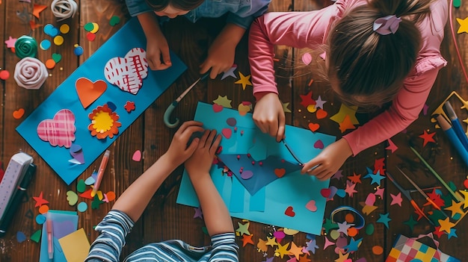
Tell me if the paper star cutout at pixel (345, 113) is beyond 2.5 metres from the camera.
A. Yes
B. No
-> B. No
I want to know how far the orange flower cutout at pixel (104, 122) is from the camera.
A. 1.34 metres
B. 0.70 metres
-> A. 1.34 metres
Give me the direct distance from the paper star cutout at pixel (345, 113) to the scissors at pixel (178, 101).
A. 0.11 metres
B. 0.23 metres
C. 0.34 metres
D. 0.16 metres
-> C. 0.34 metres
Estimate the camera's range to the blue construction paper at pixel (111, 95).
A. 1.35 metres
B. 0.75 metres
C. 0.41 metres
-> A. 1.35 metres
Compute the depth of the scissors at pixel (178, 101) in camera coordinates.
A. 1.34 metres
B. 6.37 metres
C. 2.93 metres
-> A. 1.34 metres
